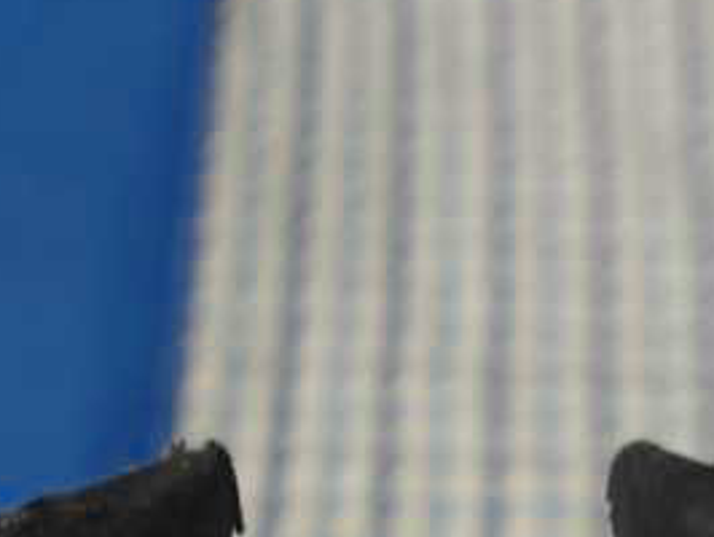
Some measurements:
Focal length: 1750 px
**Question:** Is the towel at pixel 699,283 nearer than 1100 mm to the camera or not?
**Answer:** Yes

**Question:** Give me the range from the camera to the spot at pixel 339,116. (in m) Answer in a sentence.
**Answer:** The depth of the spot at pixel 339,116 is 0.483 m.

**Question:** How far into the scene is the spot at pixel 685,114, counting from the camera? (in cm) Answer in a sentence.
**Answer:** In camera coordinates, the spot at pixel 685,114 has a depth of 47.3 cm.

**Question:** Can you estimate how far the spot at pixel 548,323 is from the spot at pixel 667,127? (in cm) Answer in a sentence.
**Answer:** distance from the spot at pixel 667,127 to the spot at pixel 548,323 is roughly 6.7 cm

